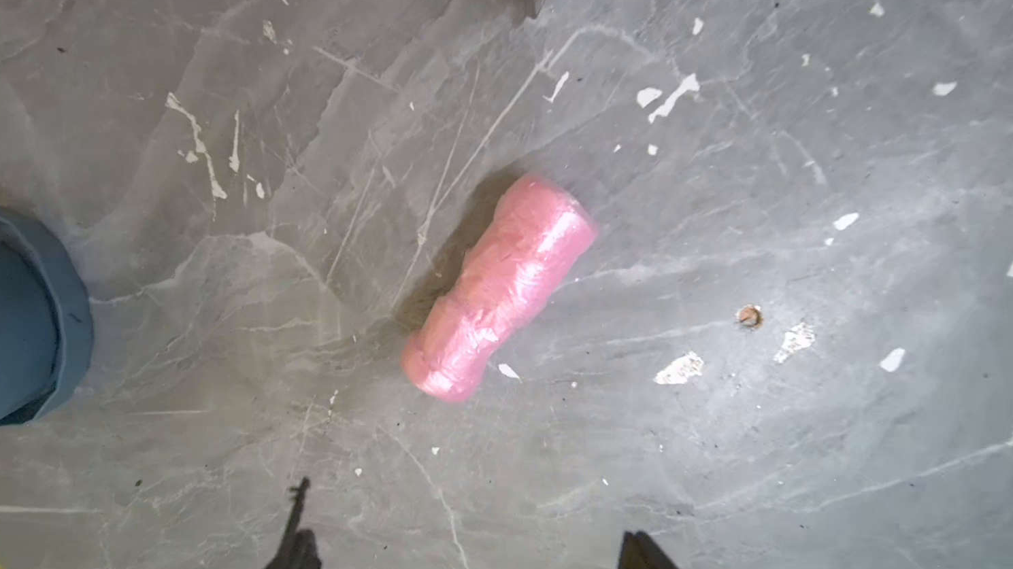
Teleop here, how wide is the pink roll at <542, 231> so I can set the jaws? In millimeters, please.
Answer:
Roughly 36 mm.
